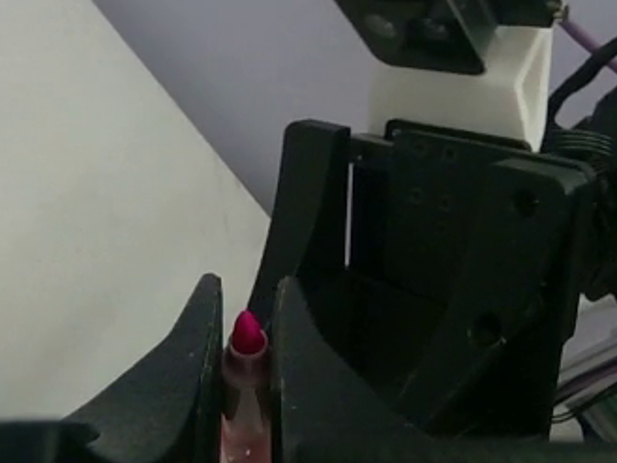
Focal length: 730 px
### How far back is point (x=98, y=323) relative to point (x=409, y=293), as seen by the camera? I need it in cm. Leave out the unit.
26

### Does point (x=507, y=98) appear closer to the camera than point (x=195, y=280) in this picture?
Yep.

### For this image, is the camera closer to point (x=289, y=381) or not, when compared with point (x=334, y=180)?
Yep.

